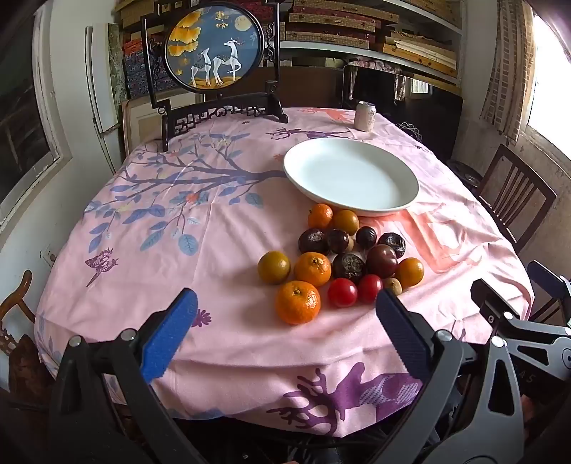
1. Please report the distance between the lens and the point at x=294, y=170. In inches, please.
Roughly 15.3 in.
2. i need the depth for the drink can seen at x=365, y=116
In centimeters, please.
Roughly 58.2 cm.
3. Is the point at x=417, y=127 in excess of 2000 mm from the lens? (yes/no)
No.
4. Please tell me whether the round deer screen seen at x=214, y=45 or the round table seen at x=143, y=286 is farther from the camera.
The round deer screen.
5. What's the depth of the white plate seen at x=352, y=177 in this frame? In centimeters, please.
Roughly 39.9 cm.
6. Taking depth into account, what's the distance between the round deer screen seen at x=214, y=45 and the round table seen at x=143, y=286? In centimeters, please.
Roughly 62.5 cm.
